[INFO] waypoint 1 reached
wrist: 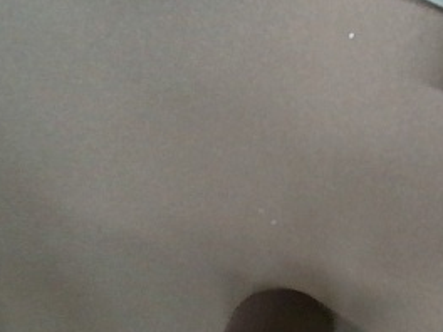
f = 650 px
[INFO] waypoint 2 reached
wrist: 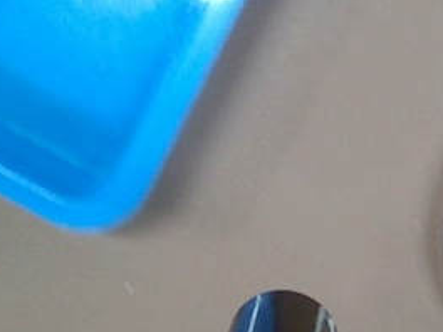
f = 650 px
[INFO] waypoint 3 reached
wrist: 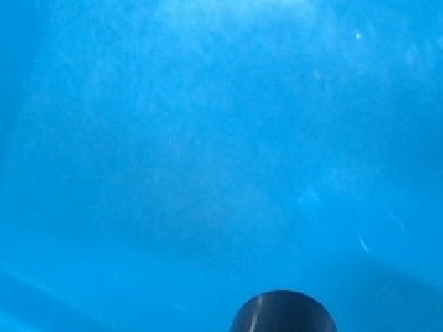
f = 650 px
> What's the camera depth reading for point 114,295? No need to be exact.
26 centimeters.
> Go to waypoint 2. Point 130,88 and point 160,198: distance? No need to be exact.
6 centimeters.
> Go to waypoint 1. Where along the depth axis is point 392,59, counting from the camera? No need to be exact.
15 centimeters.
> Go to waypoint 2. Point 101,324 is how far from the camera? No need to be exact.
37 centimeters.
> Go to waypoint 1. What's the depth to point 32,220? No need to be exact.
18 centimeters.
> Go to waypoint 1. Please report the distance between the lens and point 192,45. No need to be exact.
16 centimeters.
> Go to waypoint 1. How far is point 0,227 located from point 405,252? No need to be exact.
11 centimeters.
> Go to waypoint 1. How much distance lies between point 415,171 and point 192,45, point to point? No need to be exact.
6 centimeters.
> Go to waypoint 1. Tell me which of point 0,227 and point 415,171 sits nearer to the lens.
Point 415,171.
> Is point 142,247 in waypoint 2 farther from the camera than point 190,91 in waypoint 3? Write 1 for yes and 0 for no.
1
